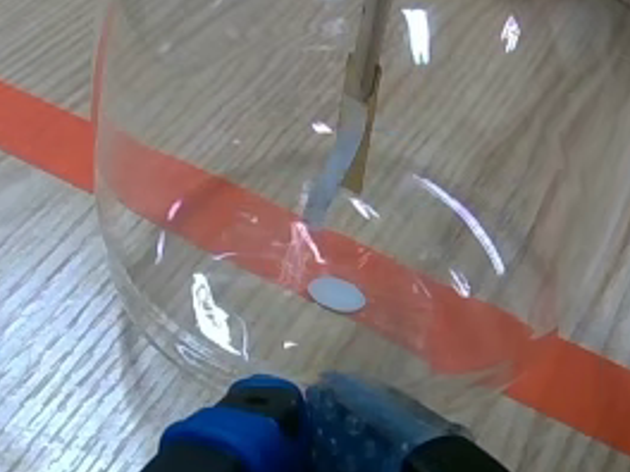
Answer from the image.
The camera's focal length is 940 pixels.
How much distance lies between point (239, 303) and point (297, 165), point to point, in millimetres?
46 millimetres.
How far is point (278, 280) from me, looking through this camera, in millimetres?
198 millimetres.
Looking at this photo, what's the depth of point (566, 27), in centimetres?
27.8 centimetres.
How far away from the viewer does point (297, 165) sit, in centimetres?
22.4 centimetres.
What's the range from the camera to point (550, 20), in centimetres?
28.1 centimetres.
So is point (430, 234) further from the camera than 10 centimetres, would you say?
Yes.
